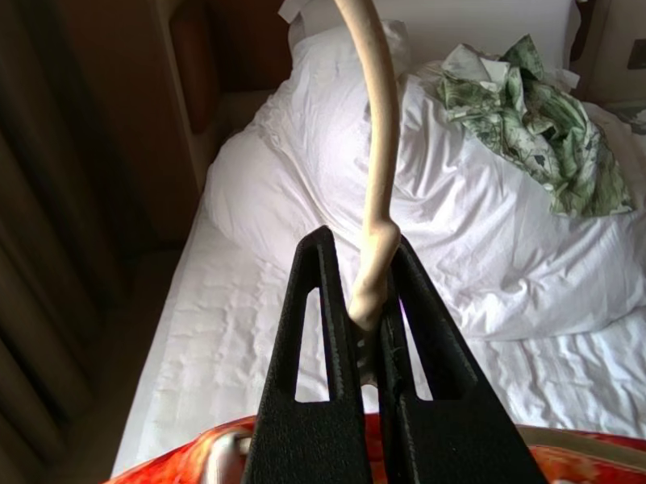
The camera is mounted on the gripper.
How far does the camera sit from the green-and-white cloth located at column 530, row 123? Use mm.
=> 921 millimeters
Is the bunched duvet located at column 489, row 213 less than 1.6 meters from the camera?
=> Yes
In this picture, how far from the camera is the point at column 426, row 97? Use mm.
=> 962 millimeters
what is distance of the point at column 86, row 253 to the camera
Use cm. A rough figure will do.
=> 180 centimeters
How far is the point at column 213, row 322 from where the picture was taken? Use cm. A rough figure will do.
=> 107 centimeters
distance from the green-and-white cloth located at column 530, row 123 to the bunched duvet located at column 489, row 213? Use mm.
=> 169 millimeters
